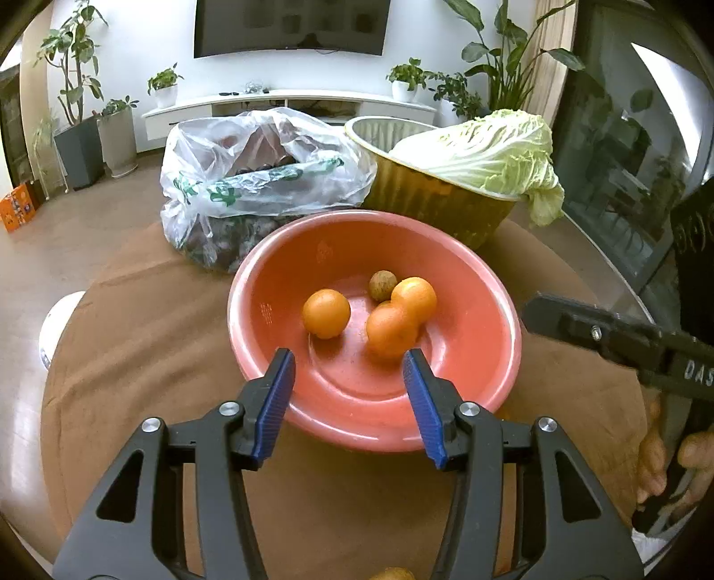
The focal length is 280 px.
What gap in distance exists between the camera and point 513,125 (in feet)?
0.826

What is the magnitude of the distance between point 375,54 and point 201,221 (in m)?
2.069

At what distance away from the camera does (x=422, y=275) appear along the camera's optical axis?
268 mm

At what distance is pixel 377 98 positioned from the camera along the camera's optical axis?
1.683 metres

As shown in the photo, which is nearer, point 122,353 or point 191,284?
point 122,353

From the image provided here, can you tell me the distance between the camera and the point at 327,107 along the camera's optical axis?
1731 mm

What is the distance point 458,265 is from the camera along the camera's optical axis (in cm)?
24.4

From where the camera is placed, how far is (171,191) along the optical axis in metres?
0.220

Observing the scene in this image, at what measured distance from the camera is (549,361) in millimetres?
241

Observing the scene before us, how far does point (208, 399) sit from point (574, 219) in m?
3.177

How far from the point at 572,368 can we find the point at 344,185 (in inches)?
13.26

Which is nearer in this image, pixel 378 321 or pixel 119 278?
pixel 378 321

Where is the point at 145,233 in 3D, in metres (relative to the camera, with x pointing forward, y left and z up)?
(0.308, 0.290, 0.078)

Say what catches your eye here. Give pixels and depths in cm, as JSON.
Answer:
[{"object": "red plastic bowl", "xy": [482, 338], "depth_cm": 20.2}, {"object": "gold metal basin", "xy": [428, 196], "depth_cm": 27.8}, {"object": "small brown fruit", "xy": [382, 285], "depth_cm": 25.9}, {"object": "napa cabbage", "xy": [491, 151], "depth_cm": 25.9}]

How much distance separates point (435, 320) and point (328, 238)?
12.8cm

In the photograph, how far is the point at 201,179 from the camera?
0.716 feet

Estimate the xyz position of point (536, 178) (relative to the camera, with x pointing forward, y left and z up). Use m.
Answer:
(0.249, -0.218, 0.128)
